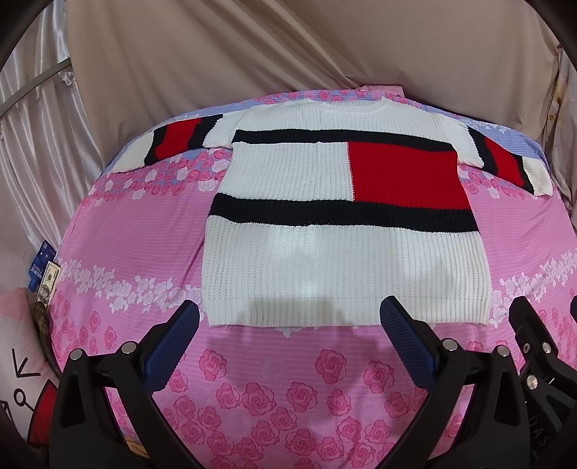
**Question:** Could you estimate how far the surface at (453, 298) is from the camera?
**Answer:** 21.6 cm

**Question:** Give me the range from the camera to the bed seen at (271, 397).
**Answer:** 18.9 cm

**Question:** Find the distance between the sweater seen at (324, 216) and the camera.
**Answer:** 30.5 cm

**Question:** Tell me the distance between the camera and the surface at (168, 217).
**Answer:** 34.1 cm

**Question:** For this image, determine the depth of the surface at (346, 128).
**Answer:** 40.7 cm

